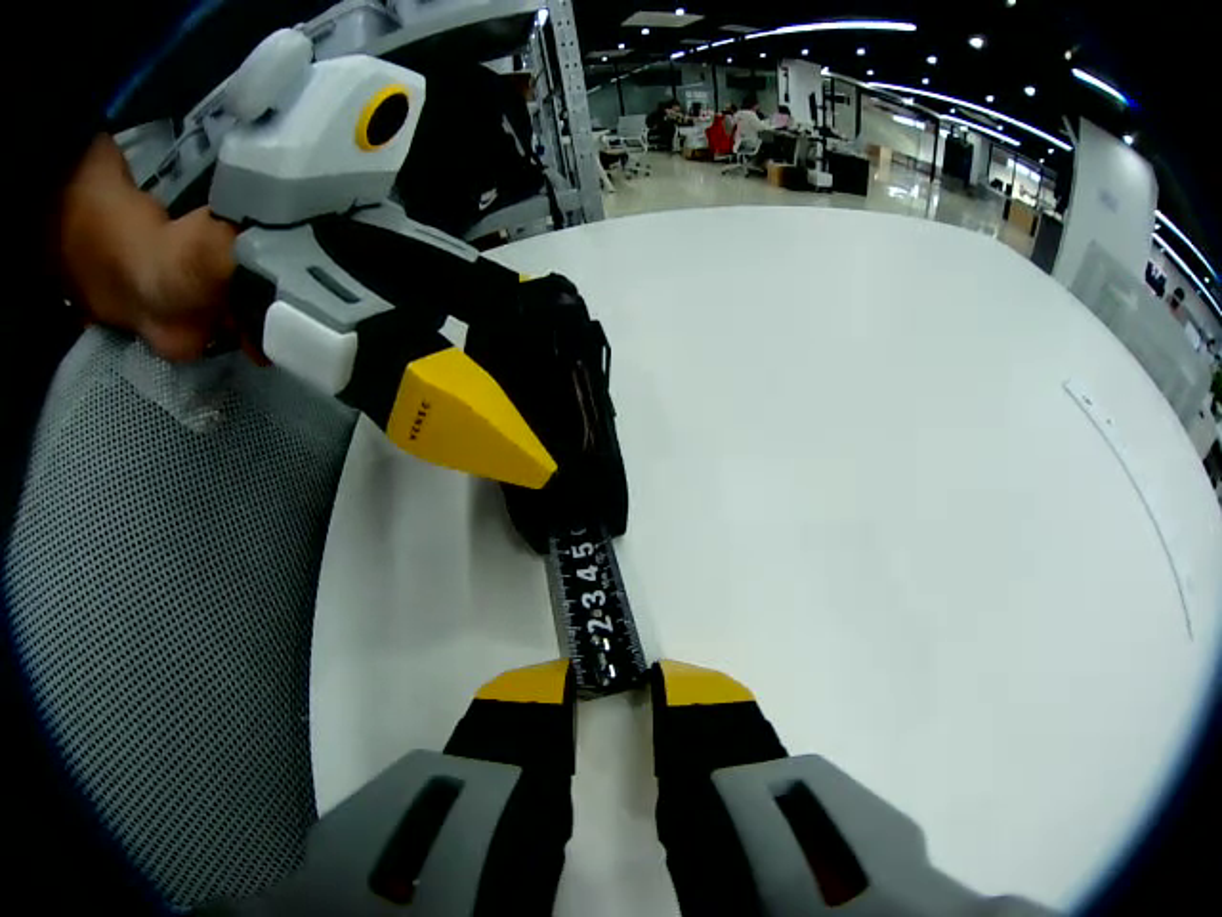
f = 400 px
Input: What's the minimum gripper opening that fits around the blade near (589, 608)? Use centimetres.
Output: Around 2.4 centimetres
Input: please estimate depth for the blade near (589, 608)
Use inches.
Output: Around 4.9 inches
